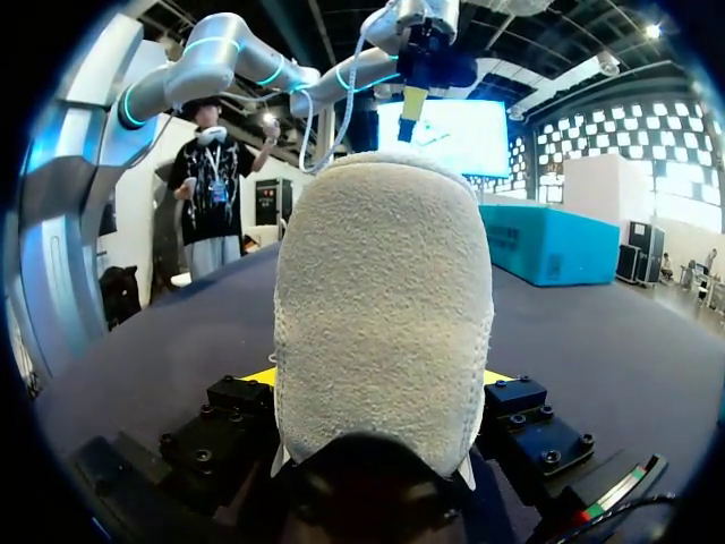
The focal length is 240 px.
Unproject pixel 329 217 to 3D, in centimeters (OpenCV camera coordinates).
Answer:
(-1.2, -1.5, 5.7)

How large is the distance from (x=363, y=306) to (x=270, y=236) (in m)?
4.48

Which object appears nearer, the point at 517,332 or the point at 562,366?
the point at 562,366

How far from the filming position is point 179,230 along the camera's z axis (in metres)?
1.87

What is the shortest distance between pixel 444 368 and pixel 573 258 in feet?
1.54

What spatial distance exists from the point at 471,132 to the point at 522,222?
1443 mm

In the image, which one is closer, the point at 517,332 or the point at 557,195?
the point at 517,332

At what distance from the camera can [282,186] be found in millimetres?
4106

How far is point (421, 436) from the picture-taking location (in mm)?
50

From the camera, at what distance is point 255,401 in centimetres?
6.6

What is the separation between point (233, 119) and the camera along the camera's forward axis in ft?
11.80

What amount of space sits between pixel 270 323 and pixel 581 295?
0.48 m

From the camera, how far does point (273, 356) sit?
17.3cm

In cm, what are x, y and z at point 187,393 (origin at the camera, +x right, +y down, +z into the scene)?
(-13.6, 8.2, 11.4)

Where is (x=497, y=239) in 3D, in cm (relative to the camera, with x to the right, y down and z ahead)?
(27.3, -8.9, 49.2)

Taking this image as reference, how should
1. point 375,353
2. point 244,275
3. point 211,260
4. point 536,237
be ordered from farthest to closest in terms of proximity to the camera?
point 211,260 > point 244,275 > point 536,237 > point 375,353

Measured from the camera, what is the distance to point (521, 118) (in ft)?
14.25

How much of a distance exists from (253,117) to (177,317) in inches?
227.83

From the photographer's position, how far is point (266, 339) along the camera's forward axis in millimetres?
200

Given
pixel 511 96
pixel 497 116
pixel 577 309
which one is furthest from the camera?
pixel 511 96

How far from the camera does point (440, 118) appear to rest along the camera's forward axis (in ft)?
4.79

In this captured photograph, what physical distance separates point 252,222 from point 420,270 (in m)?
4.91

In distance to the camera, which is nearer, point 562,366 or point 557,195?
point 562,366
